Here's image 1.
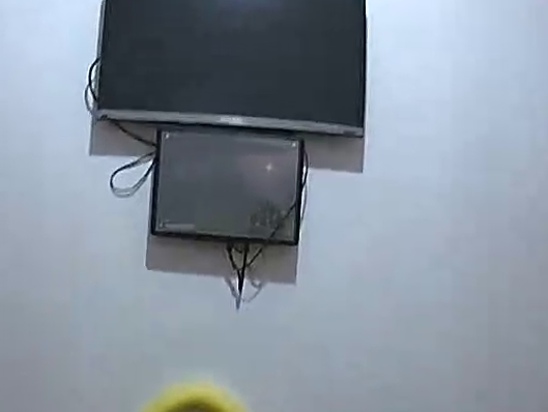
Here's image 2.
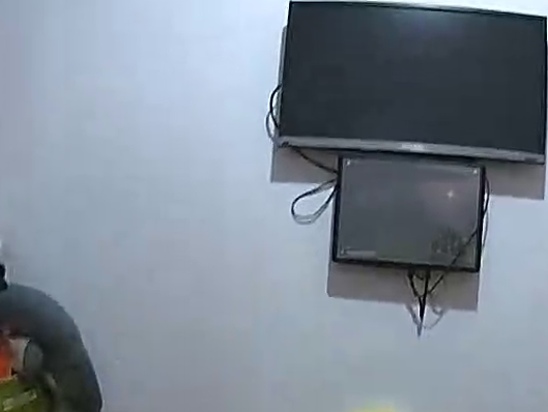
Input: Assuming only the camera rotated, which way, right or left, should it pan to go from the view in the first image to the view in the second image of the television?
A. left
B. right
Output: A. left
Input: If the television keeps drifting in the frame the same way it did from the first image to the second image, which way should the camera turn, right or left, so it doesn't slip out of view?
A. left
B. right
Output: B. right
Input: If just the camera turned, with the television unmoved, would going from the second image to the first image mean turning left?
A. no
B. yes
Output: A. no
